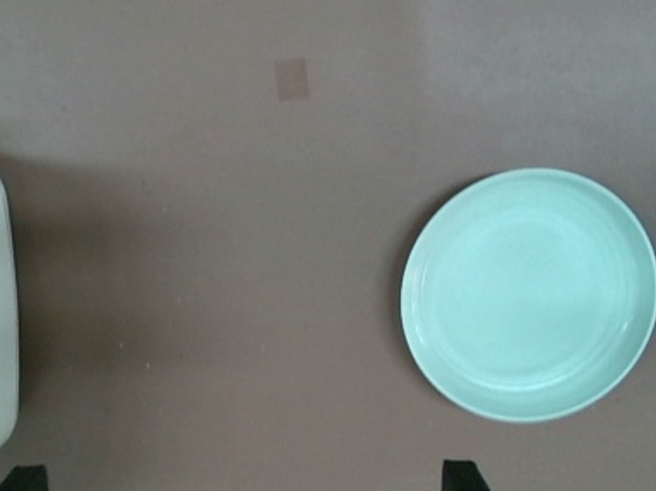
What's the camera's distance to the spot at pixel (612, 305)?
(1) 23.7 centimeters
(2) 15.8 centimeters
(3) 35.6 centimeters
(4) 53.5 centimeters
(4)
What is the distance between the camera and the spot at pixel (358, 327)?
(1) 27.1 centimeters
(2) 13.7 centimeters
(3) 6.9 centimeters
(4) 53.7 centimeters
(4)
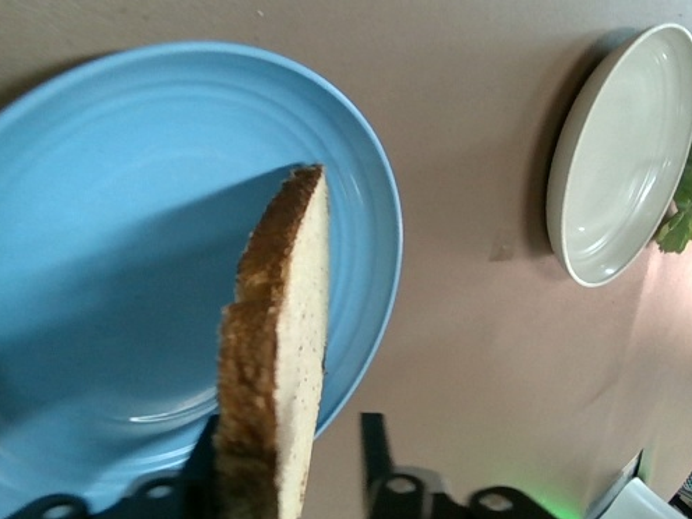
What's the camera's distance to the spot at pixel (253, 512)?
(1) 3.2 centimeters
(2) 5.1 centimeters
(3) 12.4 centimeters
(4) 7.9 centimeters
(3)
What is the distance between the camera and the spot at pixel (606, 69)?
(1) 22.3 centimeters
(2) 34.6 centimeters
(2)
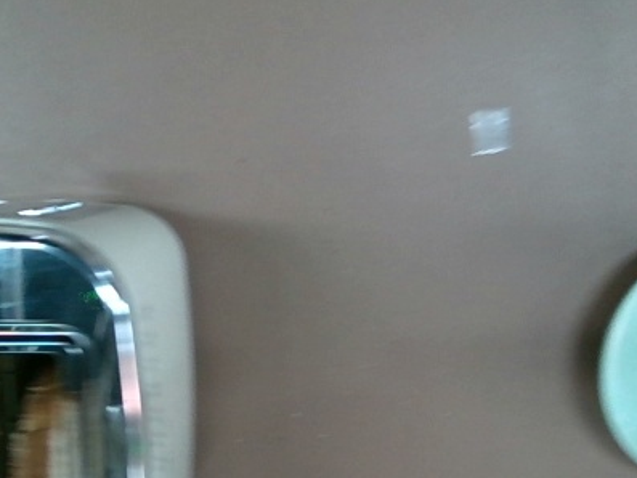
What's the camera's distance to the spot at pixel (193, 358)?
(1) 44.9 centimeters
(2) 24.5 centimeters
(1)
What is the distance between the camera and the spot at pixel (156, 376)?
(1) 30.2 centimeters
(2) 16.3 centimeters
(1)
